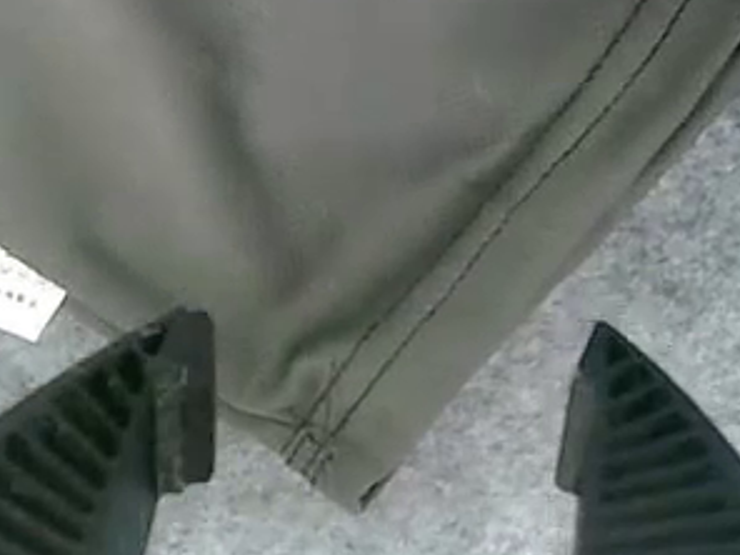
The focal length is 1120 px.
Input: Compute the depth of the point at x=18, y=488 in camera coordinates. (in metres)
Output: 0.100
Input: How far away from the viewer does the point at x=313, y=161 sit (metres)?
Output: 0.212
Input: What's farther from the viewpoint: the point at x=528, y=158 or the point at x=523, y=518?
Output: point at x=523, y=518
